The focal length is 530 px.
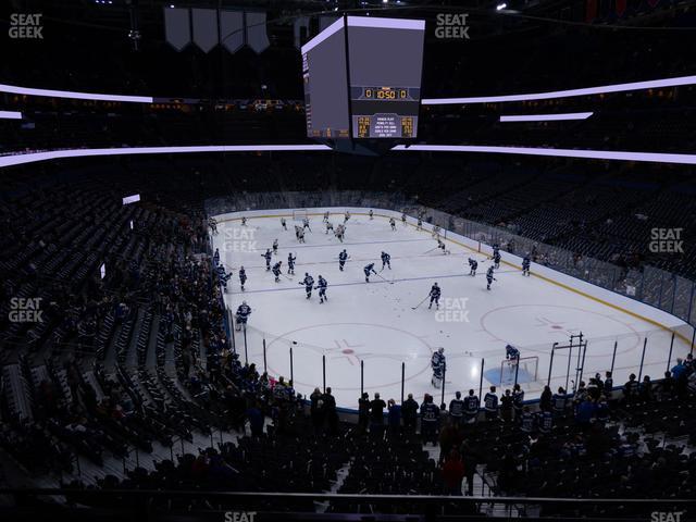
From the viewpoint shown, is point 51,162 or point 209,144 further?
point 209,144

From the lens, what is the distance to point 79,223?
74.0 ft

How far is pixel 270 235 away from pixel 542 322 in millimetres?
20608

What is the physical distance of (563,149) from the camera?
1334 inches

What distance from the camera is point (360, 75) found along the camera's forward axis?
1895 centimetres

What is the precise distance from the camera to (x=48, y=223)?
830 inches

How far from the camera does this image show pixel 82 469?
25.5ft

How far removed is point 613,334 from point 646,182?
16069 mm

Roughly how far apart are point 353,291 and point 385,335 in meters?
5.27

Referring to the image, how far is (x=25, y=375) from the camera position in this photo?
10305mm

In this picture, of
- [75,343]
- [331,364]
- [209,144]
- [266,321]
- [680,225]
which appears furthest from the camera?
[209,144]

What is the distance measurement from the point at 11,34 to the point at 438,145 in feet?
107

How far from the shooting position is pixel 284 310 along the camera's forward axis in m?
19.8

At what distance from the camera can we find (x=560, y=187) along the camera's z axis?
33844 mm

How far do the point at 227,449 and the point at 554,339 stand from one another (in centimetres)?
1184

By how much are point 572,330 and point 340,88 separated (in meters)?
11.8

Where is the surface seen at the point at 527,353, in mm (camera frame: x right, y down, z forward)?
(5191, 2682, 15414)

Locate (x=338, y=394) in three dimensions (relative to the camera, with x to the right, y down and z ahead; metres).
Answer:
(-0.23, 3.30, 13.25)

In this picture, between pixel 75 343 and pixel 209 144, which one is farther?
pixel 209 144

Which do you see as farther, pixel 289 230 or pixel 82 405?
pixel 289 230

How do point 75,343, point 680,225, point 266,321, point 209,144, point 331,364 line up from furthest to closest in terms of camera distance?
point 209,144 > point 680,225 > point 266,321 > point 331,364 > point 75,343

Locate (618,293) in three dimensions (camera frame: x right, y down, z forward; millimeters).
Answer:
(10057, 1194, 19891)

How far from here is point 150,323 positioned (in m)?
15.0
